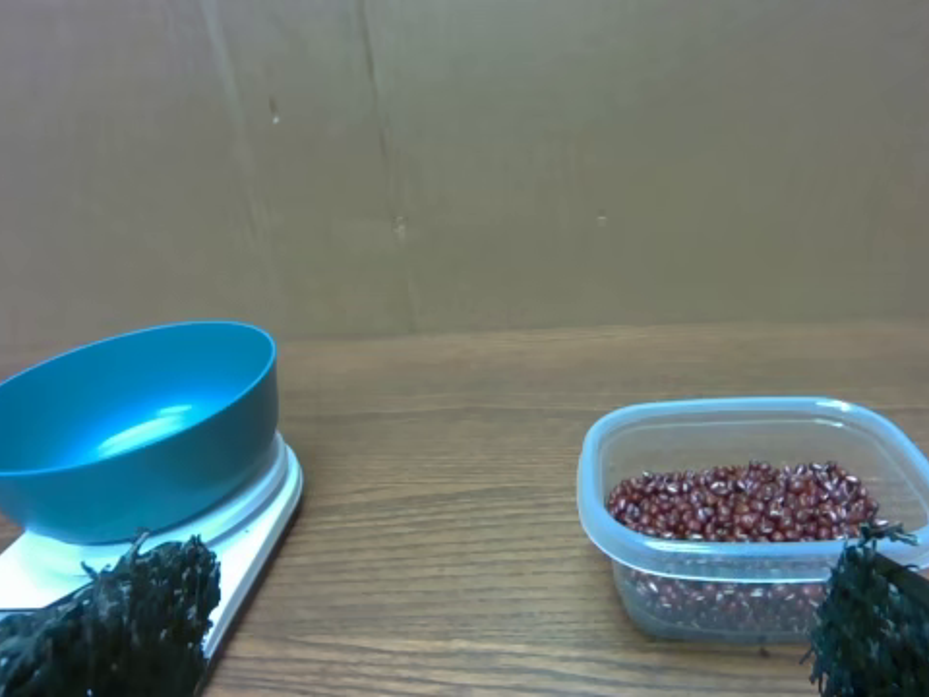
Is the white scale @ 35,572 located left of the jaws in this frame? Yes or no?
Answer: Yes
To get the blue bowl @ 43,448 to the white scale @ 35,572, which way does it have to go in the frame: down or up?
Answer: Down
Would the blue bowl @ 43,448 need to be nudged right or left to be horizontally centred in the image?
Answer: Right
